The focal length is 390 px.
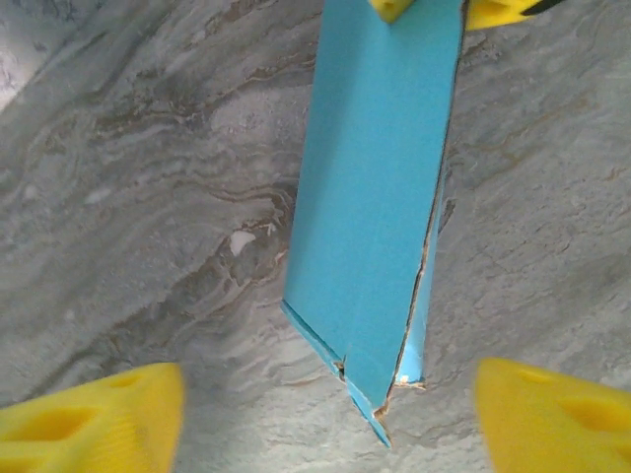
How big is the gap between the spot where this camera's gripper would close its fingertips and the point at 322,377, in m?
0.15

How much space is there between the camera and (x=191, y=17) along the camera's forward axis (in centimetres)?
40.3

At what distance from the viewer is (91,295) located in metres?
0.34

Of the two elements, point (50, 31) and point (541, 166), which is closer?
point (541, 166)

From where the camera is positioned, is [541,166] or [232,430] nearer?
[541,166]

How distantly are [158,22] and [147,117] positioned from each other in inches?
5.02

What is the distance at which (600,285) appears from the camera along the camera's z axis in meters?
0.20

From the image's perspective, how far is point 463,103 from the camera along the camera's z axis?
0.26 m

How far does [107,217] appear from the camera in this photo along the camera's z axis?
0.36 meters

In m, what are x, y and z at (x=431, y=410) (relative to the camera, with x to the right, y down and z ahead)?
(0.061, 0.095, 0.211)

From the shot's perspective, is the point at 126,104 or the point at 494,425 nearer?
the point at 494,425

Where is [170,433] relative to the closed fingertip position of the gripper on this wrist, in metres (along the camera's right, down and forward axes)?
(-0.036, 0.011, -0.003)

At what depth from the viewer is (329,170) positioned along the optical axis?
0.18 m

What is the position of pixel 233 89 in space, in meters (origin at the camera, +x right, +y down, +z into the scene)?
(-0.078, -0.133, 0.346)

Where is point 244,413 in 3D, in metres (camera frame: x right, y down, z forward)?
(-0.050, 0.115, 0.251)

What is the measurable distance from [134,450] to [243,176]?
255 millimetres

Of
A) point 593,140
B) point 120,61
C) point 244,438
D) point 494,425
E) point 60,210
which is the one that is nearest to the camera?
point 494,425

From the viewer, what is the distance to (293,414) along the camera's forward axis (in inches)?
9.39

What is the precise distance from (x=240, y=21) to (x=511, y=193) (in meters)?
0.30

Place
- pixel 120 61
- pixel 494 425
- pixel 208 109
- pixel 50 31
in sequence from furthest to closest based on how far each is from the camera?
pixel 50 31 > pixel 120 61 > pixel 208 109 > pixel 494 425

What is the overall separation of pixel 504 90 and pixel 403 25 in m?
0.15

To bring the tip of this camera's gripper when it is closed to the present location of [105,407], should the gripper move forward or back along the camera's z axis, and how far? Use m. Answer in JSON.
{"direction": "back", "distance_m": 0.023}

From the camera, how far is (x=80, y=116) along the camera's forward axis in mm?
426

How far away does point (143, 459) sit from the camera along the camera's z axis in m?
0.08

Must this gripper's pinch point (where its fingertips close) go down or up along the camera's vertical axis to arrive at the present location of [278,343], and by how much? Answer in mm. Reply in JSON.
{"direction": "down", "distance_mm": 36}

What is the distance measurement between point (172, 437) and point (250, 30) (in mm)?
365

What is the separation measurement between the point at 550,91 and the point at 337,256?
0.18 metres
